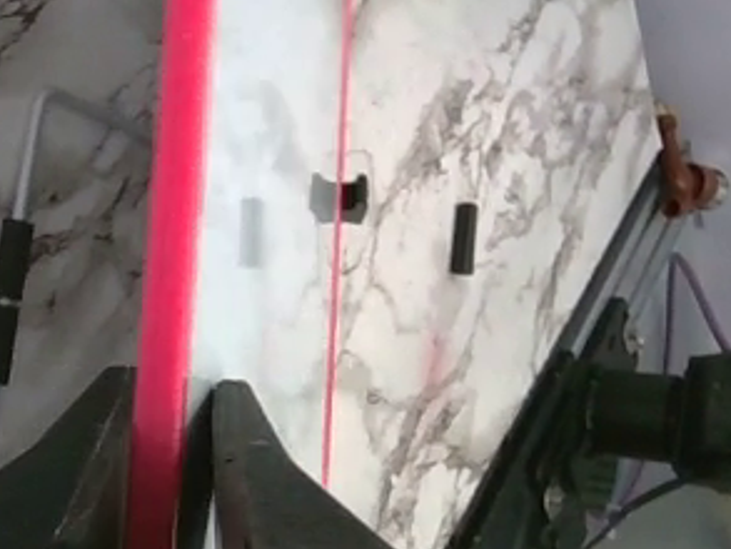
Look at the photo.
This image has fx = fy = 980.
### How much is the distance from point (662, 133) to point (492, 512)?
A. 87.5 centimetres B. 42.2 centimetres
B.

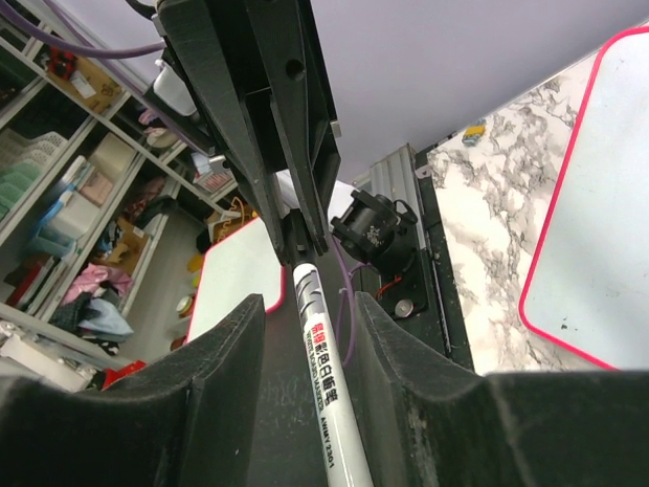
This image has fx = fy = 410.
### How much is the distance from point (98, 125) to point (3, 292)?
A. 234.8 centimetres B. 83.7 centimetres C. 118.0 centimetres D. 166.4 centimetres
C.

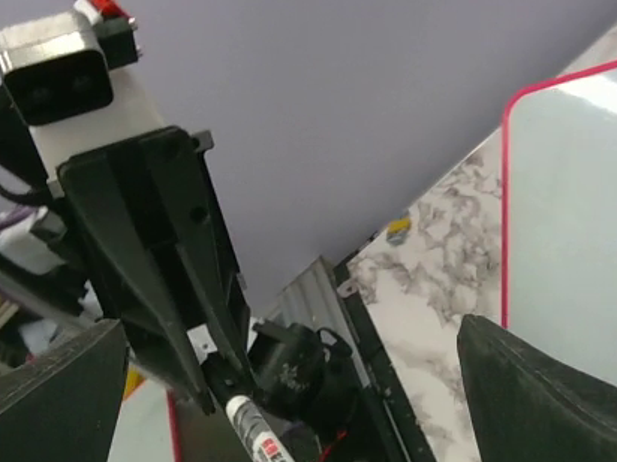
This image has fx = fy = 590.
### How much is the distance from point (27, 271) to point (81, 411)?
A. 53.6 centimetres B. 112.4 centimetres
A.

